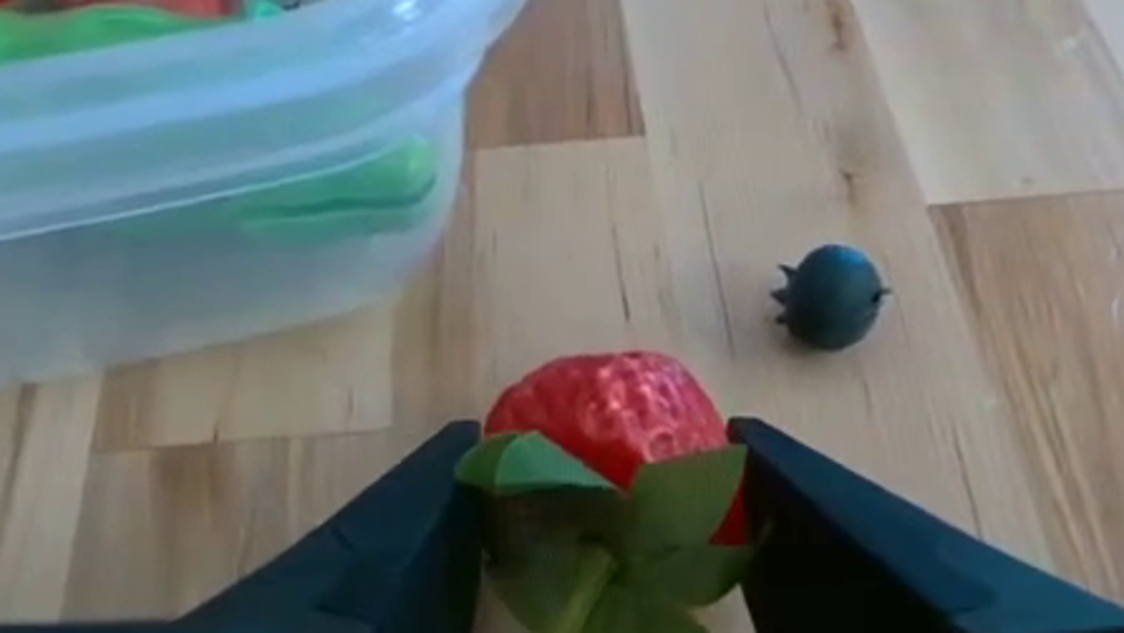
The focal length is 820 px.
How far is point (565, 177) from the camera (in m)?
0.138
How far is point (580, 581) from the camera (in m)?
0.091
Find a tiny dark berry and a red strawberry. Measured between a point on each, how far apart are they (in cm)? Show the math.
Tiny dark berry: pixel (832, 293), depth ≈ 11.7 cm
Red strawberry: pixel (616, 445), depth ≈ 9.2 cm
Offset across the image ≈ 3.8 cm
Depth offset = 11.7 - 9.2 = 2.5 cm
Straight-line distance = sqrt(offset across the image^2 + depth offset^2) = sqrt(3.8^2 + 2.5^2) = 4.5 cm
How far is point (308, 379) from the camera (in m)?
0.122
